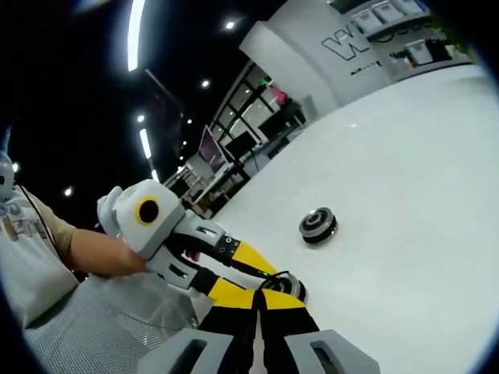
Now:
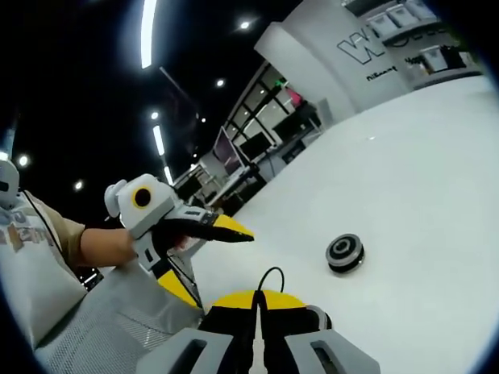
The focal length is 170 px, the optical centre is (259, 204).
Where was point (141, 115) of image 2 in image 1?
[128, 119]
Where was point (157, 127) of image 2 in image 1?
[144, 130]
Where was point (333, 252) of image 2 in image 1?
[305, 225]
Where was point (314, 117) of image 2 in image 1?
[299, 114]
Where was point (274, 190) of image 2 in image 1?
[258, 184]
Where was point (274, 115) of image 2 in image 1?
[259, 114]
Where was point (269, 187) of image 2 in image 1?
[253, 181]
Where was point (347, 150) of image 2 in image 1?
[326, 140]
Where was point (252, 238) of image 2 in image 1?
moved
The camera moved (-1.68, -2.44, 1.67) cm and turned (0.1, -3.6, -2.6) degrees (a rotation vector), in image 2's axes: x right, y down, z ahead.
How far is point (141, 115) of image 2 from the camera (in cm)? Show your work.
In image 1: (128, 119)
Lens distortion: too large to triangulate
Depth: about 189.3 cm
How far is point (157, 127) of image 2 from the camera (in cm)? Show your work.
In image 1: (144, 130)
Lens distortion: too large to triangulate
Depth: about 214.9 cm
